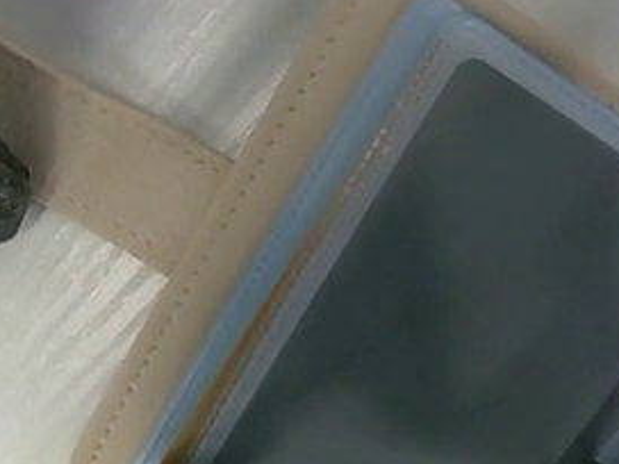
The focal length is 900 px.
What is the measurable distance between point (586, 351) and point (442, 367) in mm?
23

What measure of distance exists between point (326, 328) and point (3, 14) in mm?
69

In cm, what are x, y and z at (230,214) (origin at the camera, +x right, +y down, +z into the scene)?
(-1.2, -0.2, 14.7)

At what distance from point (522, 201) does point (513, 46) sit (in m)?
0.023

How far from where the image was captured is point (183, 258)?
0.149 metres

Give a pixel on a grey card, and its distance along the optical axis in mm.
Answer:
(444, 337), 142 mm

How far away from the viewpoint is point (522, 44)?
0.139 meters

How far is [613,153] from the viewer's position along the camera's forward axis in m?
0.139

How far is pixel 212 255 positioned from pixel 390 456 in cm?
4.4

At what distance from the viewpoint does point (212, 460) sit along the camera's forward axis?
150mm

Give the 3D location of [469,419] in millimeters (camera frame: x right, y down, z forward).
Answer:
(26, 31, 143)

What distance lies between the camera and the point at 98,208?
5.89 inches

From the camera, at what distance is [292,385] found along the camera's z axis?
0.479 feet

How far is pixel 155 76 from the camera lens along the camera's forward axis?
0.145 meters

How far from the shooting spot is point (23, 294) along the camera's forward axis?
0.503 feet
